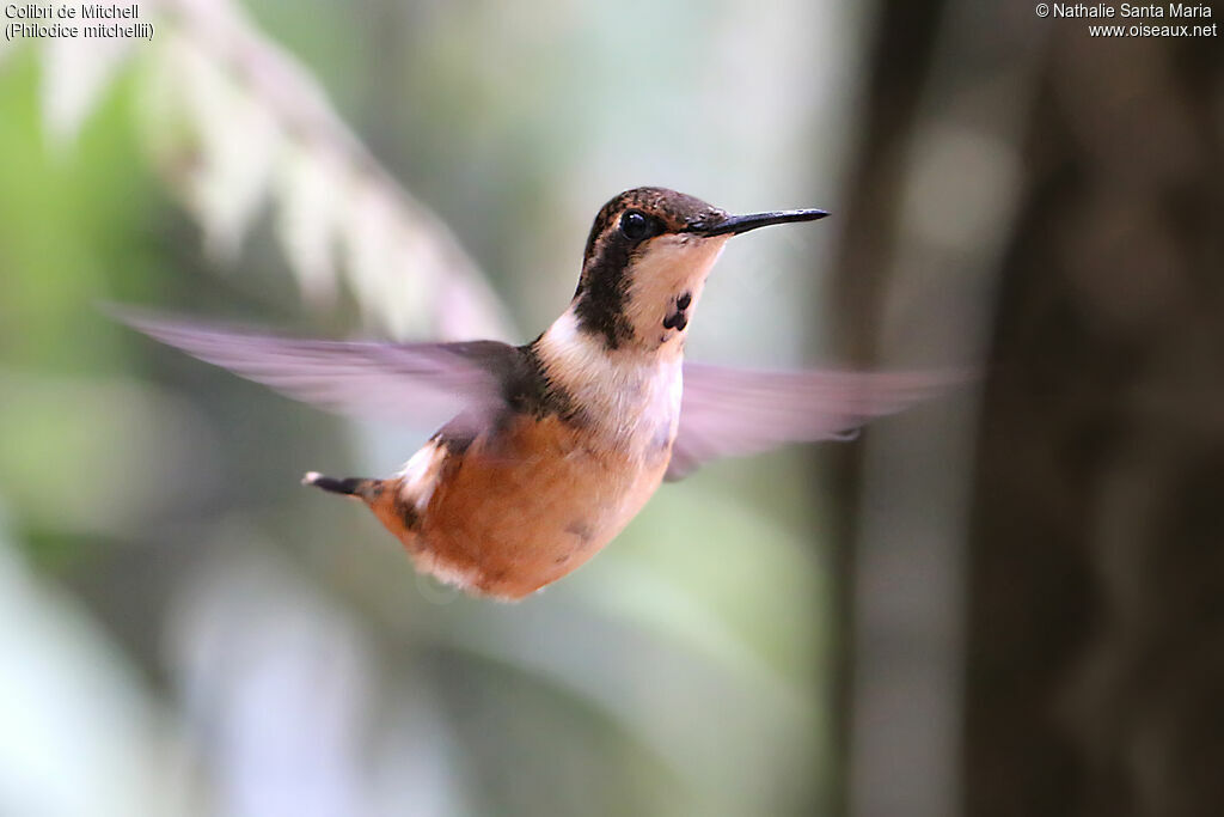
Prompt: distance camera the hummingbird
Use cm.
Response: 15.9 centimetres

